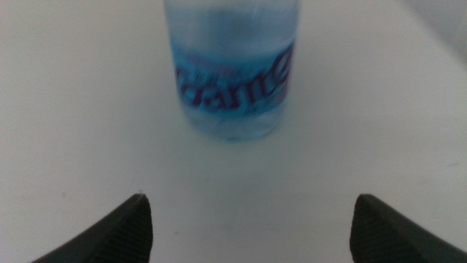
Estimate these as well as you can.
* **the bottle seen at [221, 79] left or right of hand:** Left.
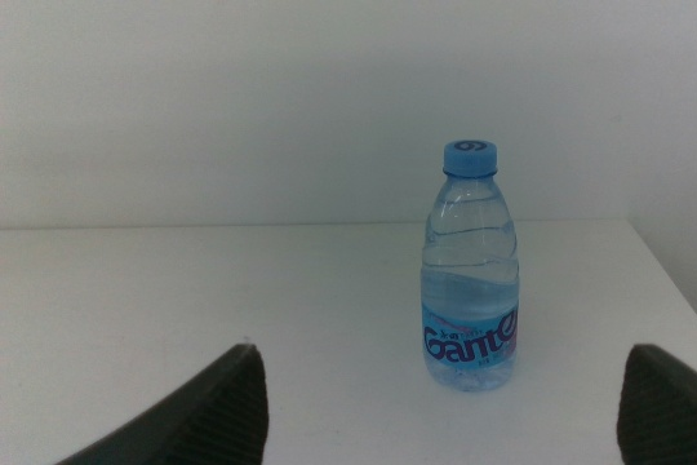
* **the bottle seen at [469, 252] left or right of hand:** Right.
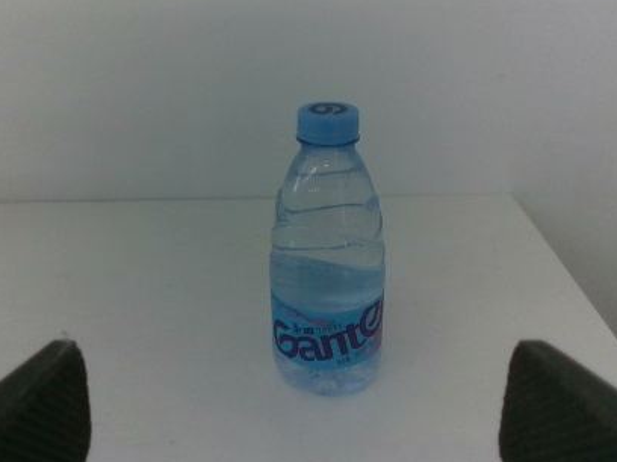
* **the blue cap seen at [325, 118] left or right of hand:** Right.
